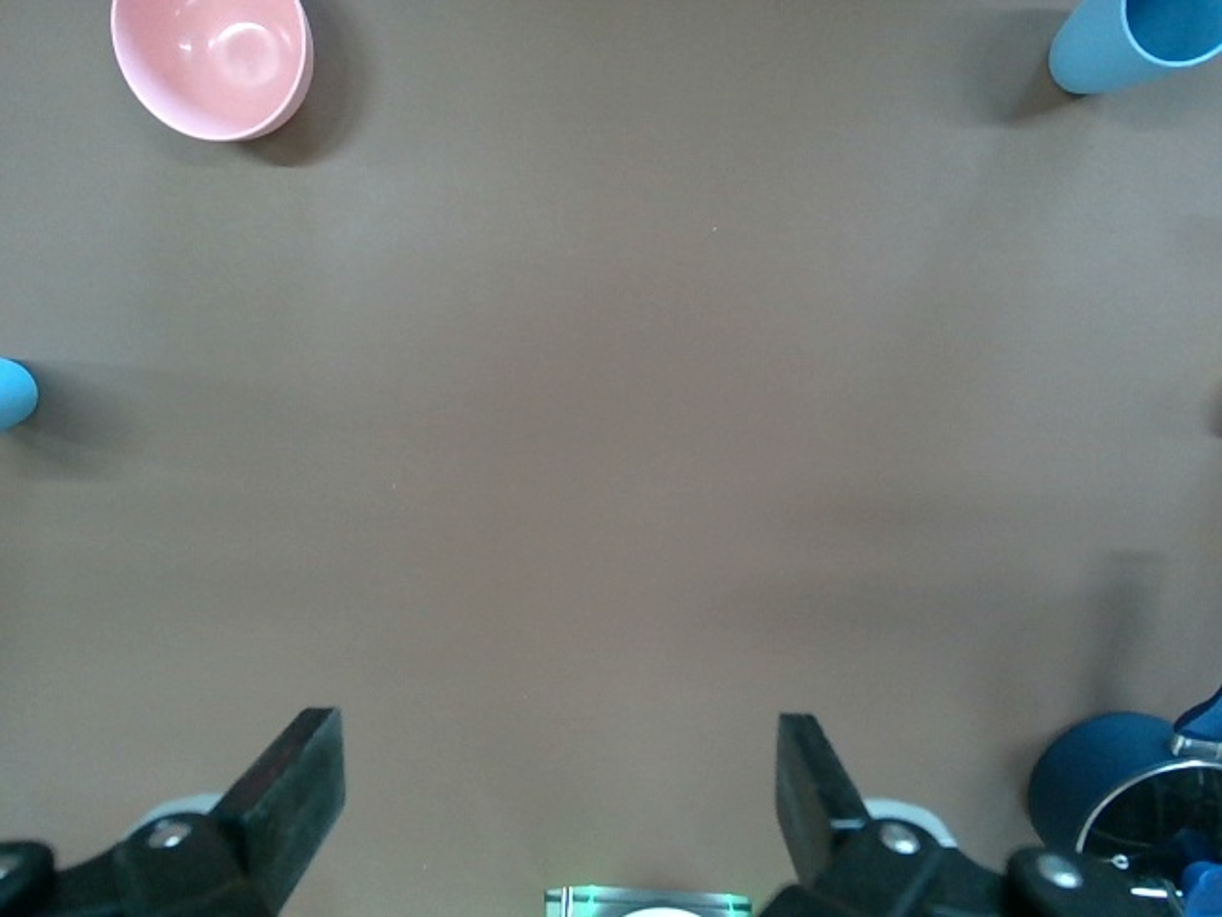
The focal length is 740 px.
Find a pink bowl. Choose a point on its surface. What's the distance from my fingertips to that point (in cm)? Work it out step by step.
Where the fingertips would meet: pixel (567, 730), depth ≈ 16.4 cm
Pink bowl: pixel (222, 67), depth ≈ 55.0 cm
Forward = object depth − fingertip depth = 55.0 − 16.4 = 38.6 cm
Right of the fingertips ≈ -28.5 cm
Down from the fingertips ≈ -35.6 cm
Total distance = √(forward² + right² + down²) = √(38.6² + (-28.5)² + (-35.6)²) = 59.7 cm
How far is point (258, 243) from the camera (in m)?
0.588
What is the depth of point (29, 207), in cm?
58.7
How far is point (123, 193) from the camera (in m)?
0.583
